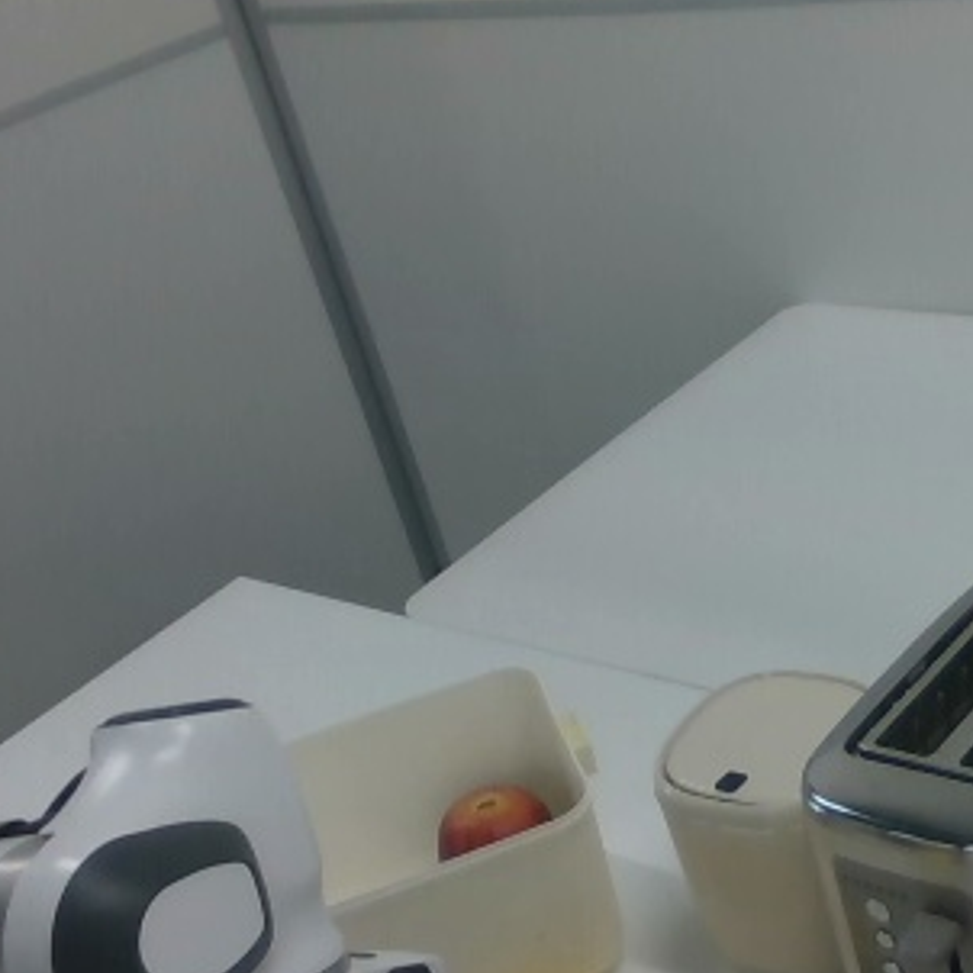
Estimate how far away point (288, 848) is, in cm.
87.7
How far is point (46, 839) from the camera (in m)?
0.806
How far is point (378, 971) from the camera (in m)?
0.924
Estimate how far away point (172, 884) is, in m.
0.793
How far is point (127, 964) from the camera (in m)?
0.775
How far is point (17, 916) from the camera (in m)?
0.775
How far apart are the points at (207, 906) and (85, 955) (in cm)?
5.8
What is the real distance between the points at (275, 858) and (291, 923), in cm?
3.2
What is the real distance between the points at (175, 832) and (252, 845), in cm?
4.8
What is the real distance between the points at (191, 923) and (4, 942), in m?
0.072
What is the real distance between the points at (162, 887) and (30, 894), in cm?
5.1
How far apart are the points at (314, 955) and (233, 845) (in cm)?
7.6
